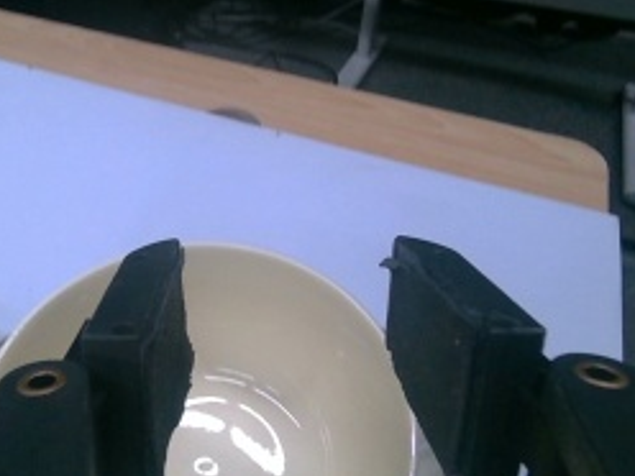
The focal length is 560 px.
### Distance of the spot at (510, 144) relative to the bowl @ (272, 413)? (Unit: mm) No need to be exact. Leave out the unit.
271

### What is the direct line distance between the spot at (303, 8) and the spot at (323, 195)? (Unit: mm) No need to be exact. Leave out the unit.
1699

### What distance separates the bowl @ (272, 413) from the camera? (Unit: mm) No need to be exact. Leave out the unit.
215

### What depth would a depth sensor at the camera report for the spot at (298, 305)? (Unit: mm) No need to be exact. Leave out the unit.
201

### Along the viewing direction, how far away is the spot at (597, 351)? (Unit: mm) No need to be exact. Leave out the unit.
265

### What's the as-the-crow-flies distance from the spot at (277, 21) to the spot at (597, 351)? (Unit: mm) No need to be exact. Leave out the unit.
1760

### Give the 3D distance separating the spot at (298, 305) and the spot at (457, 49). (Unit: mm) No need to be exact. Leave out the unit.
1698

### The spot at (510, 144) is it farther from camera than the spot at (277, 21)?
no

